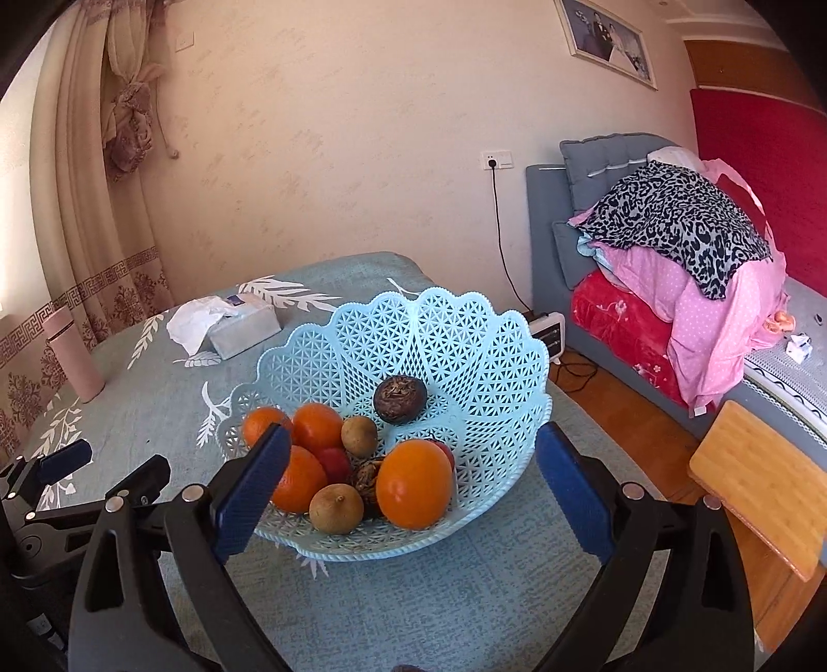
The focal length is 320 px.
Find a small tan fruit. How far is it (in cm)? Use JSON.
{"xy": [337, 509], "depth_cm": 13.4}
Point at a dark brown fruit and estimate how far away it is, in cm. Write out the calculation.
Location: (400, 397)
Endpoints: (373, 399), (426, 399)
Size in pixels = 426 - 373 = 53 px
Real size ~ 3.8 cm
Distance = focal length * real size / size in pixels = 320 * 3.8 / 53 = 22.9 cm
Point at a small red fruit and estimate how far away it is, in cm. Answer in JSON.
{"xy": [334, 460], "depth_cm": 17.6}
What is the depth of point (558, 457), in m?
0.088
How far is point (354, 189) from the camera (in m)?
1.176
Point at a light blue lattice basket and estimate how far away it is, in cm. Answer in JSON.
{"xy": [484, 369], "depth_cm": 22.5}
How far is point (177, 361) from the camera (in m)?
0.382
